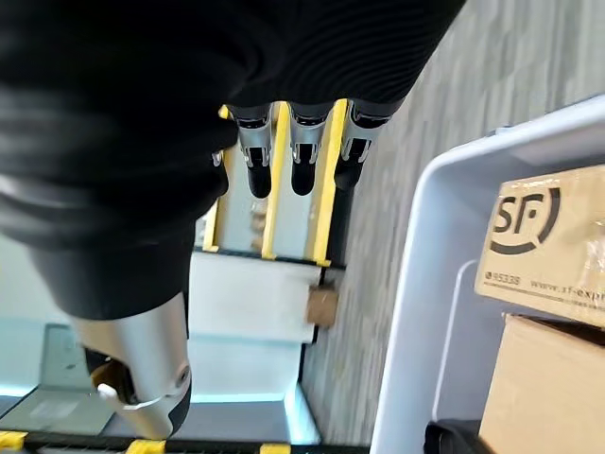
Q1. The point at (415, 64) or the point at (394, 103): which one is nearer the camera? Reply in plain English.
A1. The point at (415, 64) is closest.

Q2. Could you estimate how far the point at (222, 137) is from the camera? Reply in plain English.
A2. Close to 63 millimeters.

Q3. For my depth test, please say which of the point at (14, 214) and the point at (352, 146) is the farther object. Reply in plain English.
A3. Farther: the point at (352, 146)

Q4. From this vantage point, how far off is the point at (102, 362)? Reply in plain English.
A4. Looks like 69 millimeters.

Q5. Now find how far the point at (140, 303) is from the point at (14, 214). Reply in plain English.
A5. Roughly 26 millimeters in a straight line.

